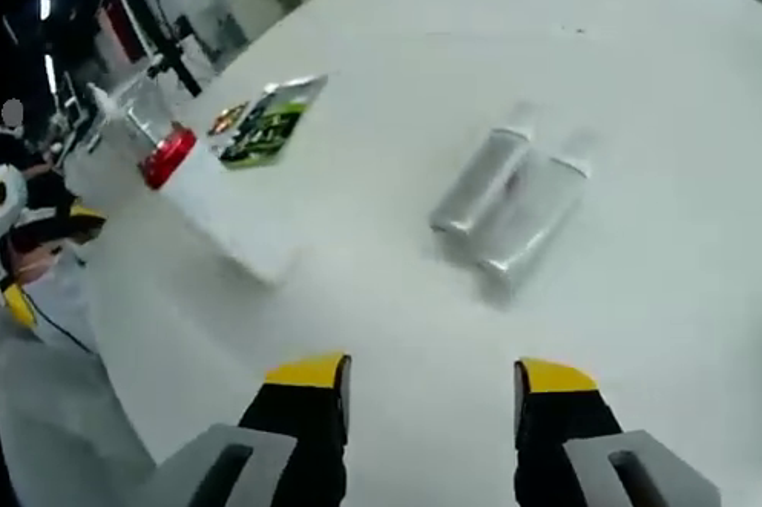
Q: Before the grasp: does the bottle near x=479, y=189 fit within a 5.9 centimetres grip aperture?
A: yes
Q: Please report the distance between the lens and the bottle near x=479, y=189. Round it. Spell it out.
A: nineteen centimetres
